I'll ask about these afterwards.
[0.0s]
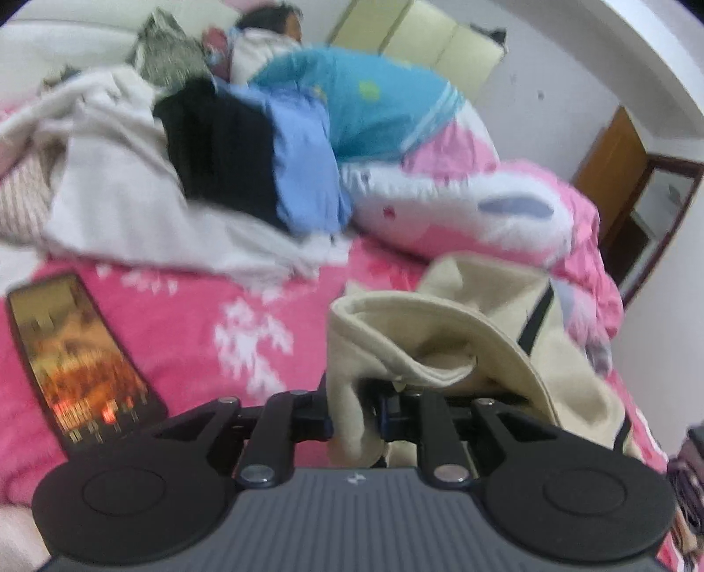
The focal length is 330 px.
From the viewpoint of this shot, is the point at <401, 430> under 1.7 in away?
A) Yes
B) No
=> B
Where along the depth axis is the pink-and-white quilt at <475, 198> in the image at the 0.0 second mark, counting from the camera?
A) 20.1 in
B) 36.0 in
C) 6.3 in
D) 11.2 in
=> A
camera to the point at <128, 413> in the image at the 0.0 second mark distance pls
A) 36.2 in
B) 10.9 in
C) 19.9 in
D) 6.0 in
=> D
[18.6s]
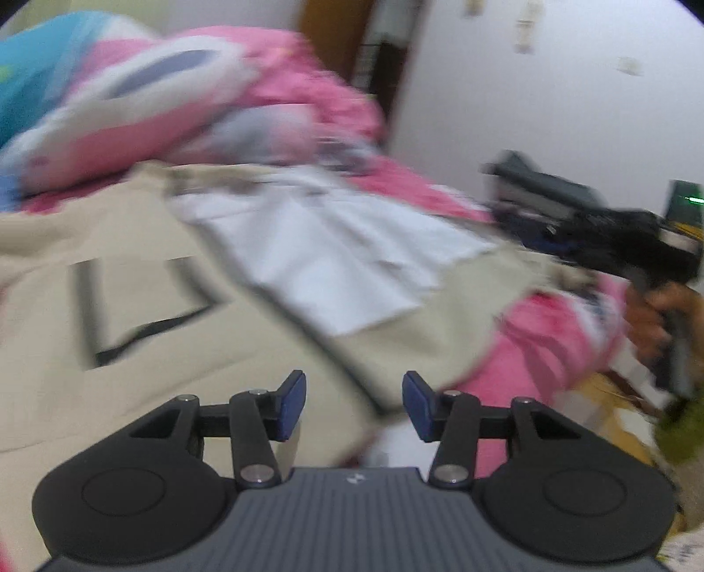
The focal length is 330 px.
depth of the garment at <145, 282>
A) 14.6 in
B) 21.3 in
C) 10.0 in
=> C
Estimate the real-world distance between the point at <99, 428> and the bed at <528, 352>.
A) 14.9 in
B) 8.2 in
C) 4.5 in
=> A
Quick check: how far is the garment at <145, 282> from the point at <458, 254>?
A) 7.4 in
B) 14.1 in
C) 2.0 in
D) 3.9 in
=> B
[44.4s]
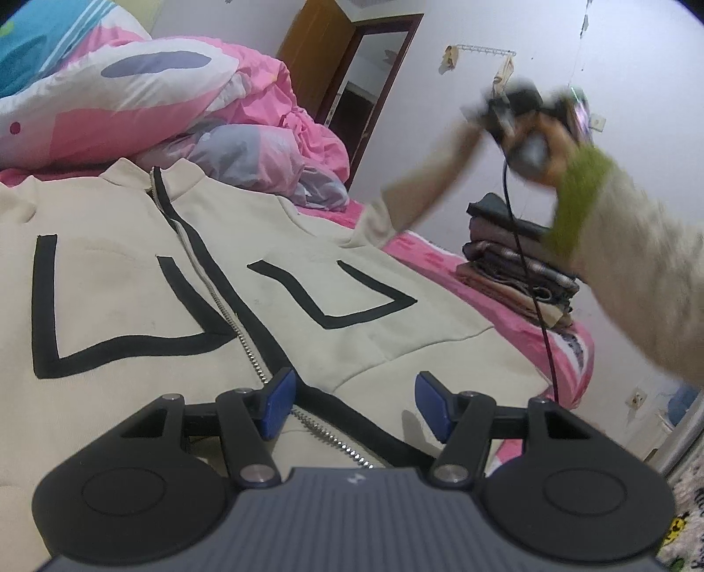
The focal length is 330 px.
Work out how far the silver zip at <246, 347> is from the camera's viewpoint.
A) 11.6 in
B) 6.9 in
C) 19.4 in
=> B
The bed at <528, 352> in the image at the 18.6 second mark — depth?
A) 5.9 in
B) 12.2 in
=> B
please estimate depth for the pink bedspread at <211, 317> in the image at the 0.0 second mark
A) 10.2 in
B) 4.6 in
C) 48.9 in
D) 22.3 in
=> A
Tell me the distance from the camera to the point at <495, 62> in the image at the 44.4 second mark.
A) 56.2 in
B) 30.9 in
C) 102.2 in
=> A
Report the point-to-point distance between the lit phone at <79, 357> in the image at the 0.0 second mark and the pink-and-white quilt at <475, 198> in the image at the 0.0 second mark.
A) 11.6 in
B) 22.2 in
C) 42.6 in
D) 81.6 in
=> B
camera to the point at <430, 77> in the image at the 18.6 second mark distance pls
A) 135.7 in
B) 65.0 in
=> B
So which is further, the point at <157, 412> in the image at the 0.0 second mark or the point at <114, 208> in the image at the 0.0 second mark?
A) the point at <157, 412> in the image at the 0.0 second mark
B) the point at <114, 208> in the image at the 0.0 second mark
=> B
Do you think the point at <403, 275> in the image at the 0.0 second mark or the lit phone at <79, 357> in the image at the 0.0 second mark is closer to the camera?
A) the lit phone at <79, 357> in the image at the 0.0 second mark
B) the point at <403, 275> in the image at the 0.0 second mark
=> A
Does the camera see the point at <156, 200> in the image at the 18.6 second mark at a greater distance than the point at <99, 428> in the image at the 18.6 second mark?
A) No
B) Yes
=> B
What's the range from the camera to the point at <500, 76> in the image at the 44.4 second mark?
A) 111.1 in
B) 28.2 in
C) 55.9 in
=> C
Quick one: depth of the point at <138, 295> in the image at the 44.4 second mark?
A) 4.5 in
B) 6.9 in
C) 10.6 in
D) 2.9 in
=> B
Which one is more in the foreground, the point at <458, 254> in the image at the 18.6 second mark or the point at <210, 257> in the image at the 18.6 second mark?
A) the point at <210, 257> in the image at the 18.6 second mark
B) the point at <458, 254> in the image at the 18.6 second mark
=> A
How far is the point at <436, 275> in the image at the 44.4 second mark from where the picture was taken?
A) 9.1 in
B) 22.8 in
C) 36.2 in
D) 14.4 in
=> B
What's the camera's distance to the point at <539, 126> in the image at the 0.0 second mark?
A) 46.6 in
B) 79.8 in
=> B
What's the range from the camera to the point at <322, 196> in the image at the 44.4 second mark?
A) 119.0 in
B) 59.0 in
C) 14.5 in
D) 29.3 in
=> D
